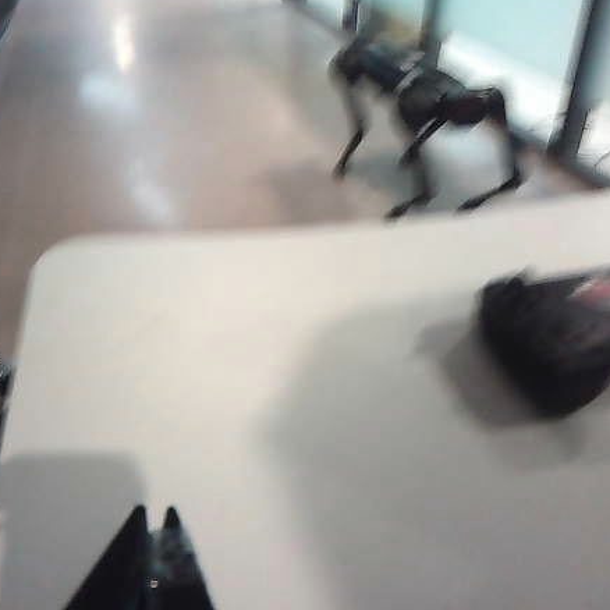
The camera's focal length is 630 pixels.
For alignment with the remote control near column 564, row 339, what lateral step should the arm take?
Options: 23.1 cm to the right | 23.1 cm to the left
23.1 cm to the right
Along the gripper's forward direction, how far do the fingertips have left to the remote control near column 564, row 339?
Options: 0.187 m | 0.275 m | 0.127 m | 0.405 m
0.275 m
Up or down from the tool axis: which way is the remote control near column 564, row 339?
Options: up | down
down
